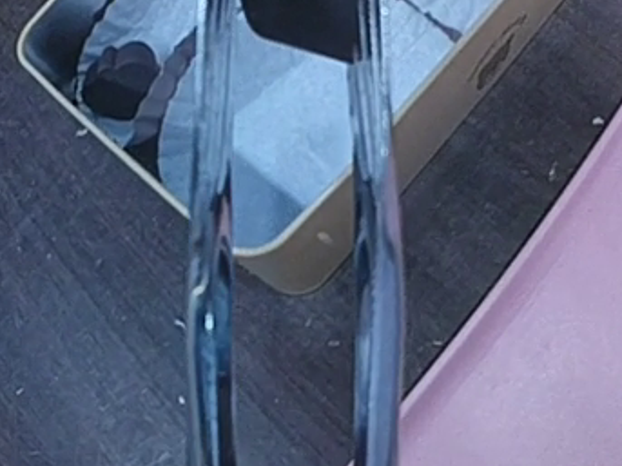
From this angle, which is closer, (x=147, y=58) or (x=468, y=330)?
(x=468, y=330)

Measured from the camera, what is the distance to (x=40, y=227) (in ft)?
0.690

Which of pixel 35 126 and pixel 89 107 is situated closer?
pixel 89 107

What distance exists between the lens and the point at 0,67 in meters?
0.237

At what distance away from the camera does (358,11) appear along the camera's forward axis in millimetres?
86

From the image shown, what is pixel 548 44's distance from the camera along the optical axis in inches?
7.54

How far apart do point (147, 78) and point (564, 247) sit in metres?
0.140

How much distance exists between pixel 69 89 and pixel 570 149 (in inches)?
6.46

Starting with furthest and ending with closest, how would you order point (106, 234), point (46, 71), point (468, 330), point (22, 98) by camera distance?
point (22, 98), point (106, 234), point (46, 71), point (468, 330)

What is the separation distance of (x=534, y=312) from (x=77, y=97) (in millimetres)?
159

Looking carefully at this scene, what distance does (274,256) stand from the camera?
142mm

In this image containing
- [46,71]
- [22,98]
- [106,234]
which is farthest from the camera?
[22,98]

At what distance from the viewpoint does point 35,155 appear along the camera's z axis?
0.721 ft

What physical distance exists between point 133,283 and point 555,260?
0.133 metres

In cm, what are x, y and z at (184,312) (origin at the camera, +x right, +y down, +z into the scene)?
(-4.1, 2.5, 19.3)

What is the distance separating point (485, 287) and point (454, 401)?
35 mm

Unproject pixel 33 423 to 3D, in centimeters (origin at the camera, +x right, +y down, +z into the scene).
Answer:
(-9.6, 6.5, 19.0)

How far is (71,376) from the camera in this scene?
0.192 m

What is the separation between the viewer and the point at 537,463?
0.156 metres

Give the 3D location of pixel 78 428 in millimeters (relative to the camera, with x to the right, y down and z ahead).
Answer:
(-77, 65, 187)

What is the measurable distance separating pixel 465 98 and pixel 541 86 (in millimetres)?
35

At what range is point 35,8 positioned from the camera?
0.242 meters
